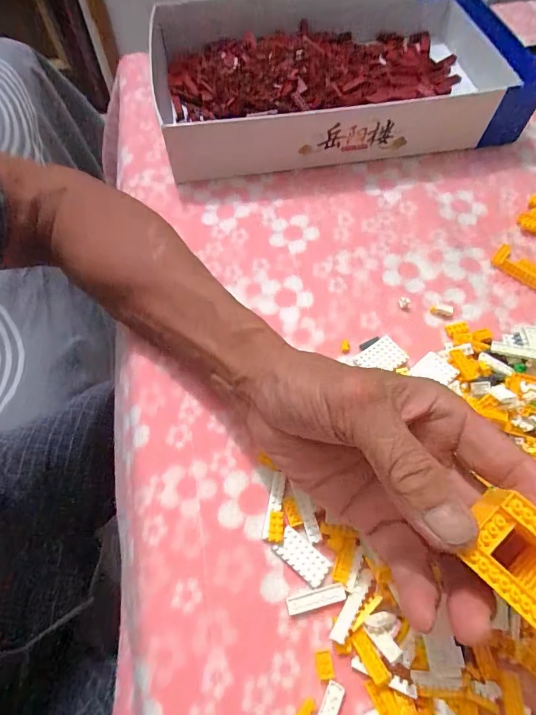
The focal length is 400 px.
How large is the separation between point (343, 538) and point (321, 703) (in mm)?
76

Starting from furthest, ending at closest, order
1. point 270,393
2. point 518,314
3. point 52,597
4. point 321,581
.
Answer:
point 52,597
point 518,314
point 321,581
point 270,393

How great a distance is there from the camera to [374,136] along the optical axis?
0.37m

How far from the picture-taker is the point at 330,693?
20.6cm

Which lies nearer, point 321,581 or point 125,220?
point 321,581

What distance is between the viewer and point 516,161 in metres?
0.40

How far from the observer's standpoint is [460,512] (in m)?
0.15

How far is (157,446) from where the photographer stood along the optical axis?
26.8 cm

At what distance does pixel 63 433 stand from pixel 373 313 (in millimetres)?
366

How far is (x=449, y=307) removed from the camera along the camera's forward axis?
12.43 inches

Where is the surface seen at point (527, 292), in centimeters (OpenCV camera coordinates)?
(20.5, -5.2, 32.3)

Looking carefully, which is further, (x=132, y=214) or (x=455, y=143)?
(x=455, y=143)

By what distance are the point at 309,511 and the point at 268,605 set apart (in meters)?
0.05

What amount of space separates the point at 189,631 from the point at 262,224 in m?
0.30

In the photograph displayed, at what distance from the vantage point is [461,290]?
327mm

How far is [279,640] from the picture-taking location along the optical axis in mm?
218

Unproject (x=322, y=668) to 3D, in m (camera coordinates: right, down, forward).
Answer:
(0.027, 0.159, 0.211)

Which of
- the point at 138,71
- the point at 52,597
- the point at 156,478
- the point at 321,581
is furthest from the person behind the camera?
the point at 138,71

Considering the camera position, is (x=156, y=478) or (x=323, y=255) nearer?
(x=156, y=478)

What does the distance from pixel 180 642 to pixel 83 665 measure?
0.23 m

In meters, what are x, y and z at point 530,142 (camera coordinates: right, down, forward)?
(0.266, -0.220, 0.408)

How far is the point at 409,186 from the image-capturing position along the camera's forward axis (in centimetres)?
38.0

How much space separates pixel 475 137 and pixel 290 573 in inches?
16.66
